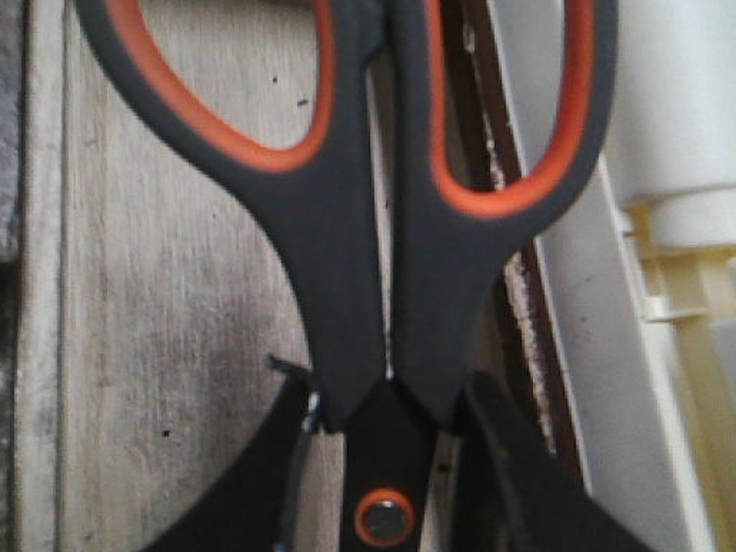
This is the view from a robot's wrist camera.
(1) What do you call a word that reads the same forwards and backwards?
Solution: A palindrome
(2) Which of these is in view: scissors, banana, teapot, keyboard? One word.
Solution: Scissors
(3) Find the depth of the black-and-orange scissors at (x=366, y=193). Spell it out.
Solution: nine centimetres
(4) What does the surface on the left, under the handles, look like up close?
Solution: It's a pale, greyish-brown surface with fine streaks and a few small dark specks.
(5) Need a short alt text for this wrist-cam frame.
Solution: Close-up of scissors over a worn surface
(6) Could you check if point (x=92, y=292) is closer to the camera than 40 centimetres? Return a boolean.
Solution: true
